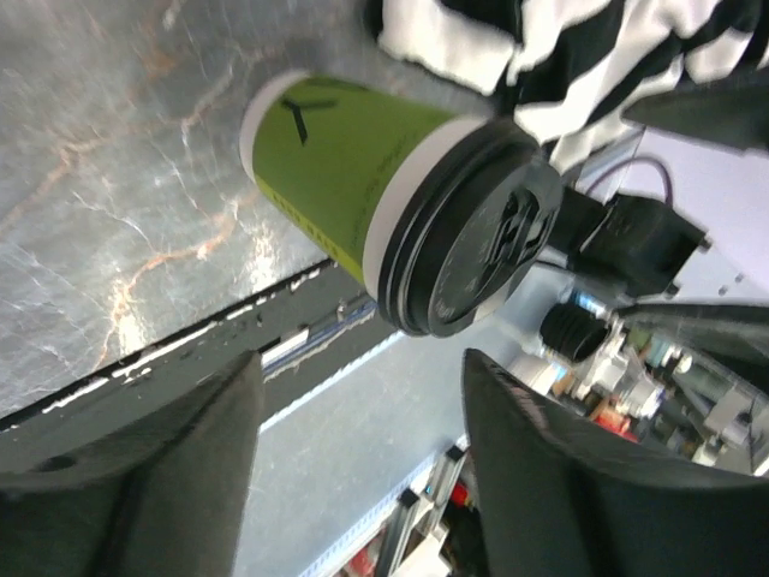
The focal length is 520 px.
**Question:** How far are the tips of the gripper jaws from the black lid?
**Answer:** about 0.063 metres

